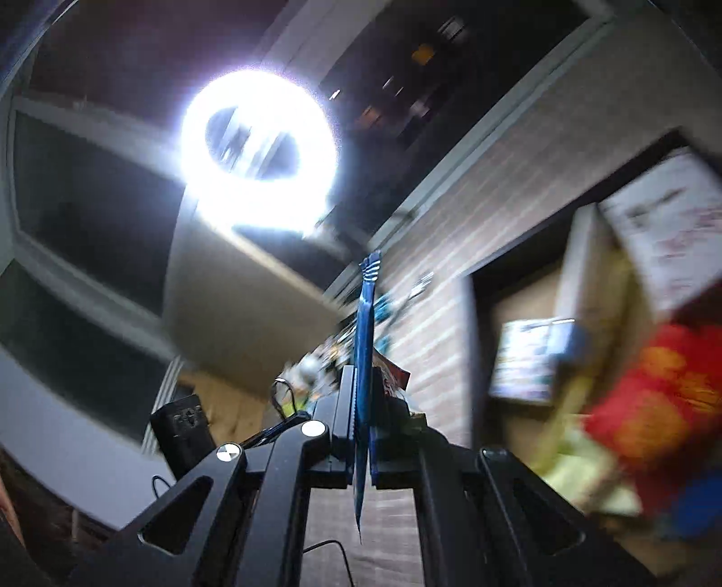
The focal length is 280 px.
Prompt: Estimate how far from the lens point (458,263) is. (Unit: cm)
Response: 38.0 cm

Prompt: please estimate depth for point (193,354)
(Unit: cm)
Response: 82.0 cm

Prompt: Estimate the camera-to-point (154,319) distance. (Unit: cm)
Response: 82.0 cm

